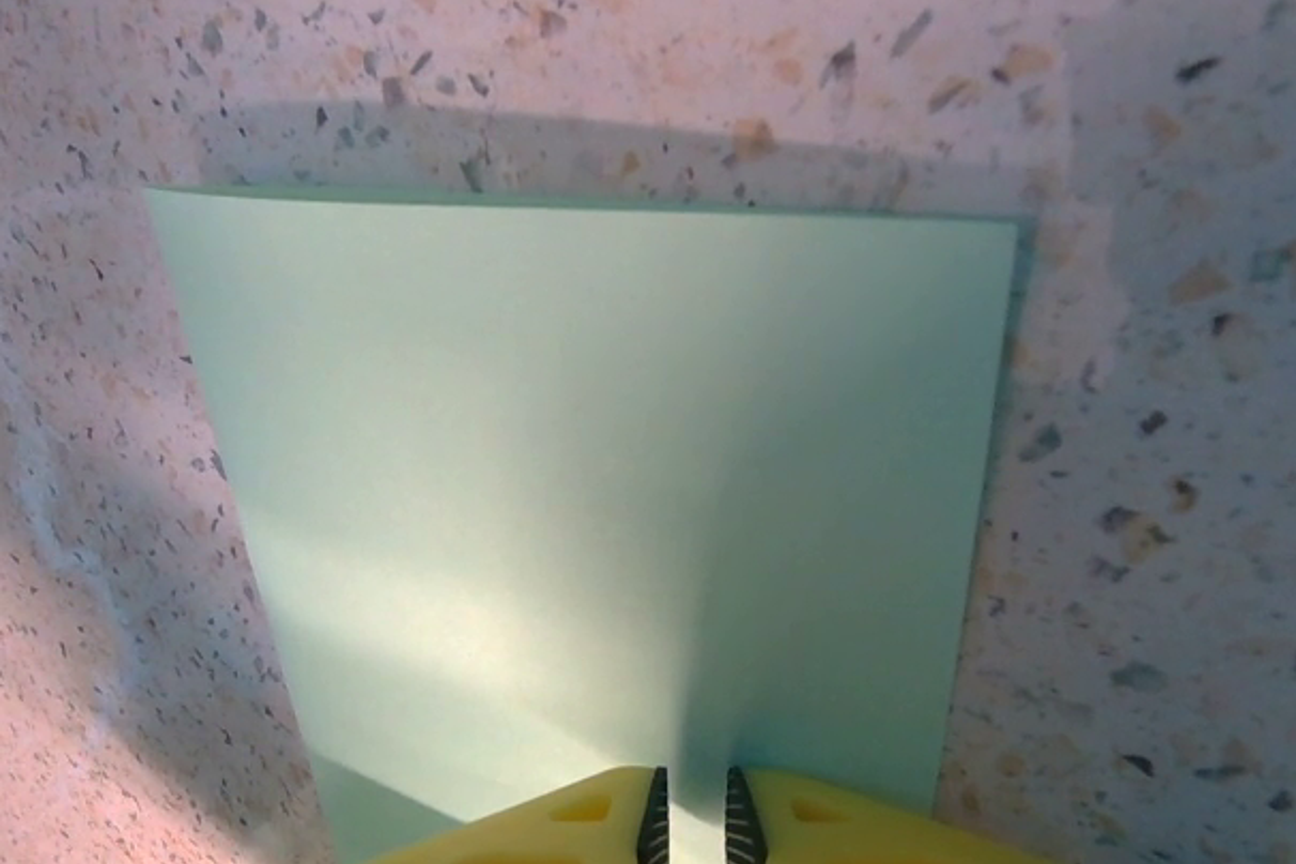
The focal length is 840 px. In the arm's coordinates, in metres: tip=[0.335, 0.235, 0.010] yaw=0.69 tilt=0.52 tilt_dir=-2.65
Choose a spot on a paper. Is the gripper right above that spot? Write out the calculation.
Paper: at (606, 486)
Where the gripper would land: (711, 792)
Offset right in the image ≈ -0.011 m
Offset up in the image ≈ 0.035 m
Image right, in the arm's axes = (cos(yaw), sin(yaw)) = (cos(0.69), sin(0.69)) = (0.771, 0.637)
Image up, in the arm's axes = (-sin(yaw), cos(yaw)) = (-0.637, 0.771)
Move = offset right × image right + offset up × image up = -0.011 × (0.771, 0.637) + 0.035 × (-0.637, 0.771) = (-0.031, 0.020) m
Target = tip + move = (0.335, 0.235) + (-0.031, 0.020) = (0.304, 0.255) m
Distance to move = √((-0.031)² + 0.020²) = 0.037 m
Lined up (within 0.02 m)? 0.037 ≥ 0.02, so no
